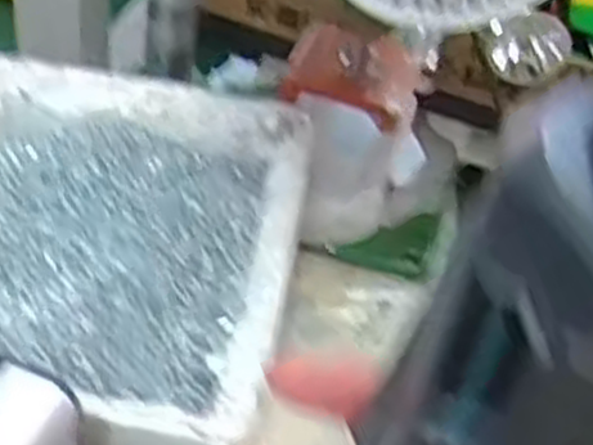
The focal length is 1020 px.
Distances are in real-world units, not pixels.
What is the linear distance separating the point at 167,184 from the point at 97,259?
0.194 feet

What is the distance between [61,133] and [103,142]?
0.021 metres

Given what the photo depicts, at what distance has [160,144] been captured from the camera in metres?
0.484

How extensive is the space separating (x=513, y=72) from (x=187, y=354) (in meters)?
0.274

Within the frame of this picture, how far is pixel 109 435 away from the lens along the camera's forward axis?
1.159ft

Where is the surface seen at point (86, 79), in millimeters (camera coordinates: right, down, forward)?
(-100, -68, 482)

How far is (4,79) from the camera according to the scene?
0.484 m

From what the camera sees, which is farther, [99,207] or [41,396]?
[99,207]

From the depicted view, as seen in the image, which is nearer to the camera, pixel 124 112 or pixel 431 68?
pixel 124 112

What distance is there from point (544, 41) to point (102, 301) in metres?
0.299

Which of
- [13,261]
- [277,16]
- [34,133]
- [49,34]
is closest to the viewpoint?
[13,261]

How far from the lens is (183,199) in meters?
0.454

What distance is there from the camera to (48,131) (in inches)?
18.75

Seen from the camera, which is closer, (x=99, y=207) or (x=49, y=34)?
(x=99, y=207)

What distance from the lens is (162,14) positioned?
0.533 meters

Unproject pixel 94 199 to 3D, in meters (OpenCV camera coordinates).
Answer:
(-0.091, -0.010, 0.454)

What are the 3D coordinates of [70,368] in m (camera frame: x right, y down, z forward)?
(-0.084, 0.054, 0.378)

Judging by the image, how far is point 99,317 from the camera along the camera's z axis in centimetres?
39.7

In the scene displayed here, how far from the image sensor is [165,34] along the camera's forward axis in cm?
54.0

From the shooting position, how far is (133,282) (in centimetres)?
41.3

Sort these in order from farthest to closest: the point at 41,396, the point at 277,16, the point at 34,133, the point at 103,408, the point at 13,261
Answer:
1. the point at 277,16
2. the point at 34,133
3. the point at 13,261
4. the point at 103,408
5. the point at 41,396

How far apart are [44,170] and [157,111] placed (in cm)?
6.2
